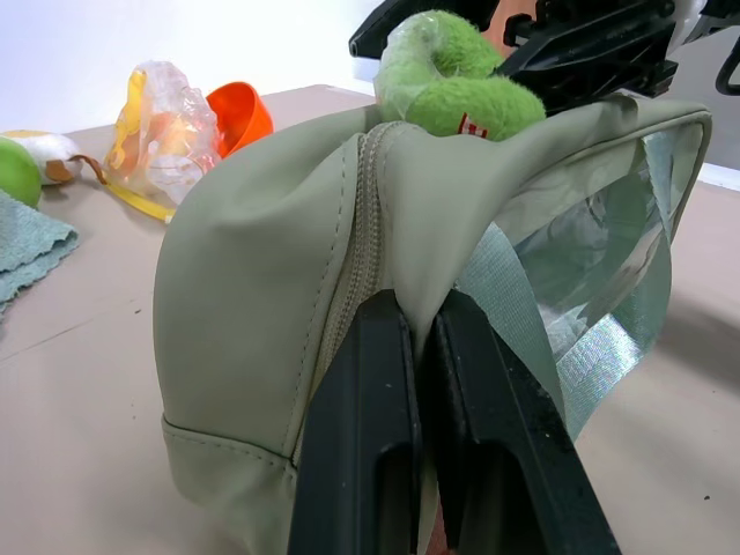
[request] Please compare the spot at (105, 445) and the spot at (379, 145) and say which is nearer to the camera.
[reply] The spot at (379, 145).
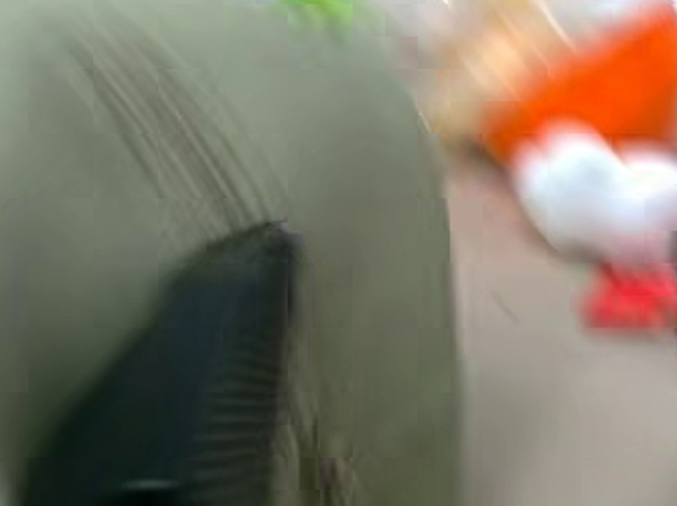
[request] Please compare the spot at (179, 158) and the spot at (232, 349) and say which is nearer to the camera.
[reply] The spot at (232, 349).
